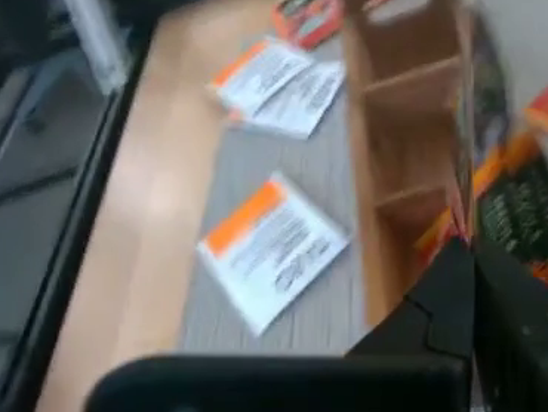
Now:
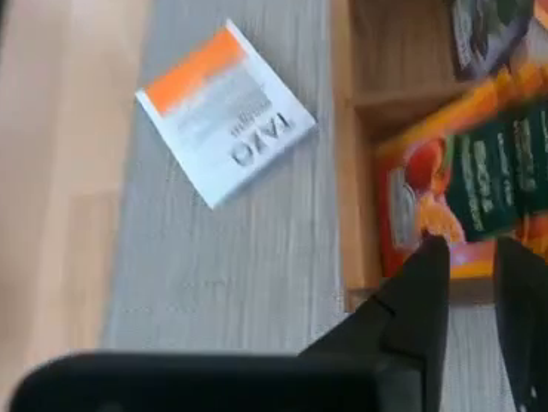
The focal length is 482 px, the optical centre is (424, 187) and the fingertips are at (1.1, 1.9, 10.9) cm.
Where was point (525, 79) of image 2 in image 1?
[514, 151]
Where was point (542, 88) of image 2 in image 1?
[529, 154]
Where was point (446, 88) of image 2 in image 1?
[457, 180]
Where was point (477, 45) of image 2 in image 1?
[478, 142]
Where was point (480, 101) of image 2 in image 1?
[481, 179]
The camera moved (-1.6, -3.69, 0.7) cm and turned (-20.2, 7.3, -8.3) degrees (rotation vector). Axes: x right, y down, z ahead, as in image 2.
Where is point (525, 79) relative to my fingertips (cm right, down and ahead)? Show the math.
Same point in image 1: (514, 151)
Lens distortion: small
Corrected for the turn = (514, 151) rotated by (20.2, -7.3, 8.3) degrees = (474, -19)
Parallax in y = -19 - 79 = -98 px
Pixels from centre = -19 - 187 = -206 px
Depth = (focal length × move down - pixels from centre × move ahead) / parallax = (482 × (-3.69) - (-206) × 0.7) / (-98) = (-1778.58 - (-144.2)) / (-98) = -1634.38 / (-98) = 16.7 cm
Right of the camera = (x - centre x) × depth / focal length = (525 - 424) × 16.7 / 482 = 3.5 cm
Down from the camera = (y - centre y) × depth / focal length = (79 - 187) × 16.7 / 482 = -3.7 cm
Offset = (right, down, depth) - fingertips = (3.5, -3.7, 16.7) - (1.1, 1.9, 10.9) = (2.4, -5.6, 5.8) cm
Between the fingers? no
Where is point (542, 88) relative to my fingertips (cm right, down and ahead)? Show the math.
Same point in image 1: (529, 154)
Lens distortion: small
Corrected for the turn = (529, 154) rotated by (20.2, -7.3, 8.3) degrees = (489, -13)
Parallax in y = -13 - 88 = -101 px
Pixels from centre = -13 - 187 = -200 px
Depth = (focal length × move down - pixels from centre × move ahead) / parallax = (482 × (-3.69) - (-200) × 0.7) / (-101) = (-1778.58 - (-140)) / (-101) = -1638.58 / (-101) = 16.2 cm
Right of the camera = (x - centre x) × depth / focal length = (542 - 424) × 16.2 / 482 = 4.0 cm
Down from the camera = (y - centre y) × depth / focal length = (88 - 187) × 16.2 / 482 = -3.3 cm
Offset = (right, down, depth) - fingertips = (4.0, -3.3, 16.2) - (1.1, 1.9, 10.9) = (2.9, -5.2, 5.3) cm
Between the fingers? no
